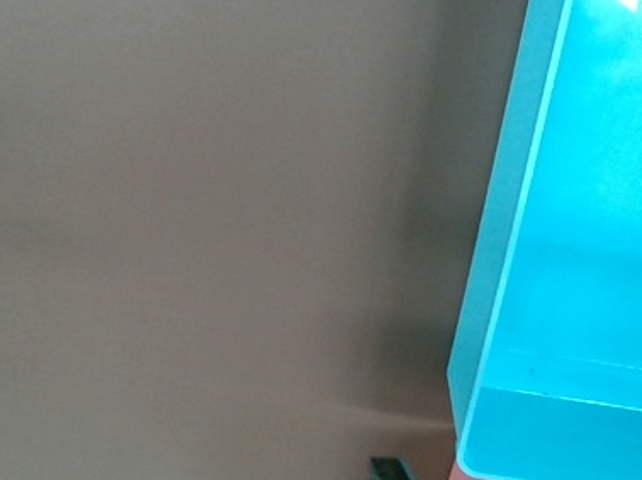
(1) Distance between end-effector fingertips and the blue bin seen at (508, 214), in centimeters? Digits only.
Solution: 27.7
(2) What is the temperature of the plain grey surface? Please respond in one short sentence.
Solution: The temperature of the grey surface cannot be determined from the photo.
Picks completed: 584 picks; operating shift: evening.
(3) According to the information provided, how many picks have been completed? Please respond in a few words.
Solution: 584 picks
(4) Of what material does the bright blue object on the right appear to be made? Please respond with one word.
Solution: Plastic
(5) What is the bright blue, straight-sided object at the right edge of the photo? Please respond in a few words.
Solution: An open blue bin
